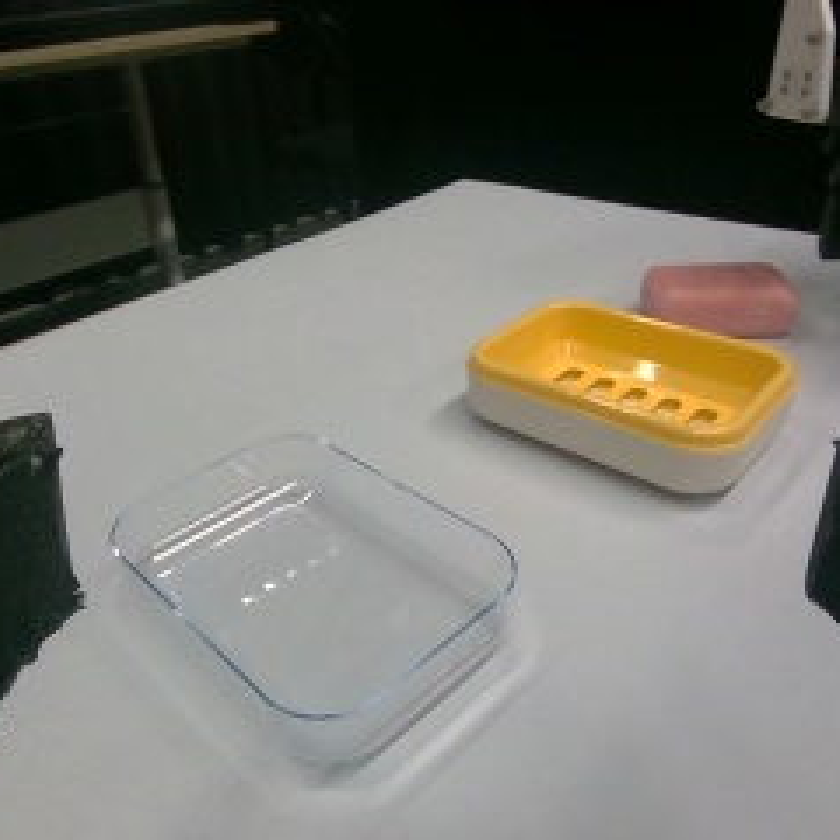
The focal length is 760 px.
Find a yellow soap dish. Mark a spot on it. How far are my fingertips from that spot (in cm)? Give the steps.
Where the fingertips would meet: pixel (432, 471), depth ≈ 11.4 cm
Yellow soap dish: pixel (652, 393), depth ≈ 37.2 cm
Forward = object depth - fingertip depth = 37.2 - 11.4 = 25.8 cm
Right of the fingertips ≈ 13.0 cm
Down from the fingertips ≈ -2.1 cm
Distance = √(forward² + right² + down²) = √(25.8² + 13.0² + (-2.1)²) = 29.0 cm
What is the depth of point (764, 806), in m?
0.201
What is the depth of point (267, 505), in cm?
32.9
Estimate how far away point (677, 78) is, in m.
0.864
